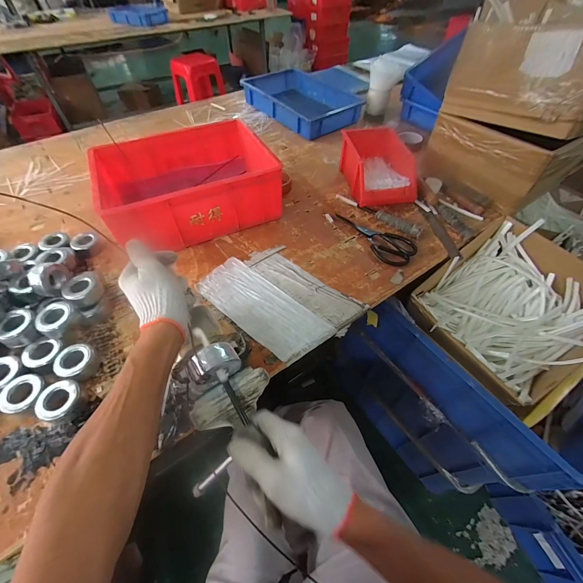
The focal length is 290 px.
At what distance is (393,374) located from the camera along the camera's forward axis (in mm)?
834

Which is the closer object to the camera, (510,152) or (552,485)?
(552,485)

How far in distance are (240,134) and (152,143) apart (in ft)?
0.78

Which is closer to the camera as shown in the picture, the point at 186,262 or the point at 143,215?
the point at 143,215

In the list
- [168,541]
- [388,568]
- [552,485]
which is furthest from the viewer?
[168,541]

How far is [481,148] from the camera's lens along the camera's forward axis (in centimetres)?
74.7

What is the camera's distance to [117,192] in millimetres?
784

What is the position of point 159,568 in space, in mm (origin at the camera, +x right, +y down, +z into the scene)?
(-428, 897, 935)

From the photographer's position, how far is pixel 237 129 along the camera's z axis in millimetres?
830

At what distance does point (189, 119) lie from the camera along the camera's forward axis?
118.1 centimetres

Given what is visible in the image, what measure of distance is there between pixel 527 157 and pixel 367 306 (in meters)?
0.53

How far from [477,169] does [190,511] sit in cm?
141.1

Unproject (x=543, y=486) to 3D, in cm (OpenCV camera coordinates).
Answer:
(50.7, 39.3, 58.1)

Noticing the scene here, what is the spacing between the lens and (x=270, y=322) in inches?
22.82

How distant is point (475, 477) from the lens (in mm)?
801

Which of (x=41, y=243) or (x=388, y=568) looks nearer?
(x=388, y=568)

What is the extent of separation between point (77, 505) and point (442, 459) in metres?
0.95

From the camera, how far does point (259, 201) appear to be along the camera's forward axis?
70.9 centimetres

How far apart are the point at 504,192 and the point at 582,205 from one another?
81.7 centimetres

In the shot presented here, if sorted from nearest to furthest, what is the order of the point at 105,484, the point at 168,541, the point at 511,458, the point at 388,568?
the point at 105,484
the point at 388,568
the point at 511,458
the point at 168,541

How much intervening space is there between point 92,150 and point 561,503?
171.0 cm

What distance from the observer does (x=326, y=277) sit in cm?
64.9

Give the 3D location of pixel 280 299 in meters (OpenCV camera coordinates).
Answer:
(-0.022, 0.018, 0.611)
